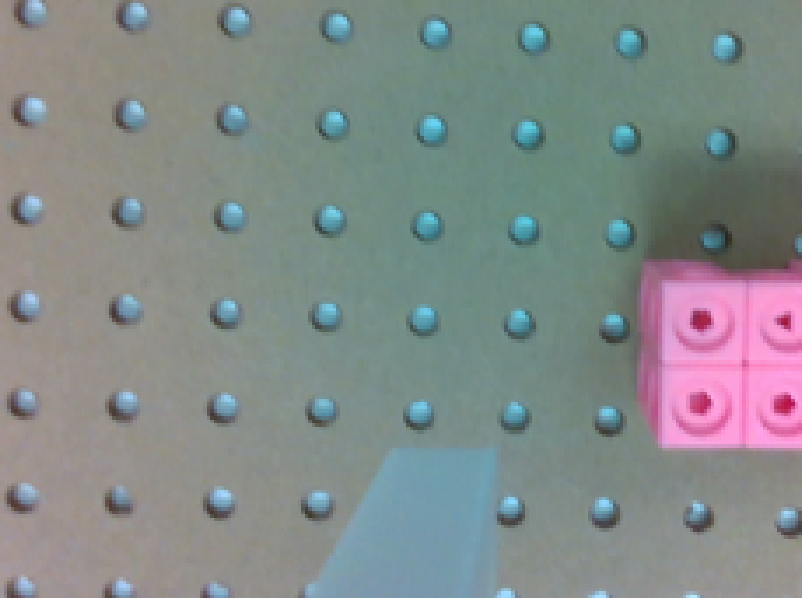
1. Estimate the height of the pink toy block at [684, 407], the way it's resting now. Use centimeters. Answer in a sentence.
The pink toy block at [684, 407] stands 4.0 centimeters high.
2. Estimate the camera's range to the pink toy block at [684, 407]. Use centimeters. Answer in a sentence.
In camera coordinates, the pink toy block at [684, 407] has a depth of 24.7 centimeters.
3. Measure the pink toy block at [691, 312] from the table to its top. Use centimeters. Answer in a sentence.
In this pose, the height of the pink toy block at [691, 312] is 4.0 centimeters.
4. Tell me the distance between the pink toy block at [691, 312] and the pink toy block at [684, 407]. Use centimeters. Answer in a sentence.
The distance of the pink toy block at [691, 312] from the pink toy block at [684, 407] is about 2.2 centimeters.
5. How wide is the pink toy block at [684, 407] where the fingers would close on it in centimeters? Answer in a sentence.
The real-world width of the pink toy block at [684, 407] is close to 1.8 centimeters.
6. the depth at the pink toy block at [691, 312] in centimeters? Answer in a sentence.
The camera is separated from the pink toy block at [691, 312] by 24.7 centimeters.
